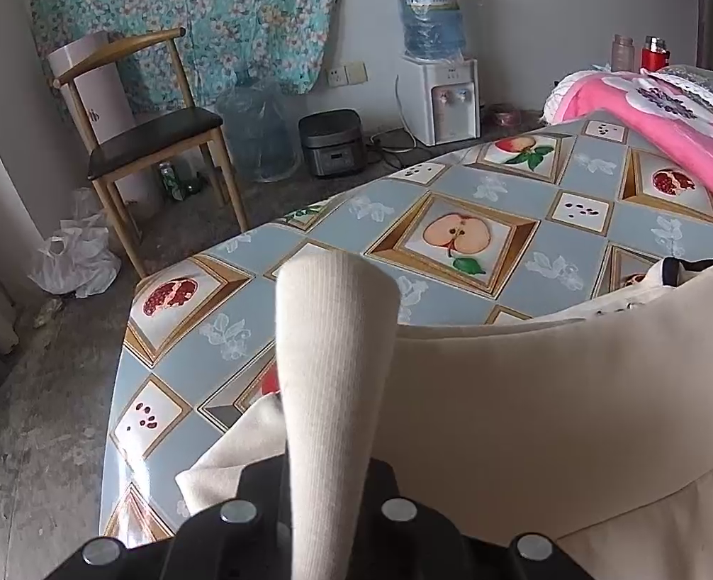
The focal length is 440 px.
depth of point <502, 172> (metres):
0.503
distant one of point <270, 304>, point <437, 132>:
point <437, 132>
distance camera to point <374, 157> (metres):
1.704
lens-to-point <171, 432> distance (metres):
0.283
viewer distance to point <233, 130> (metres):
1.553
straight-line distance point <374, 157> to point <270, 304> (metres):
1.442
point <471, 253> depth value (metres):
0.396
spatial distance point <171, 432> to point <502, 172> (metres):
0.456
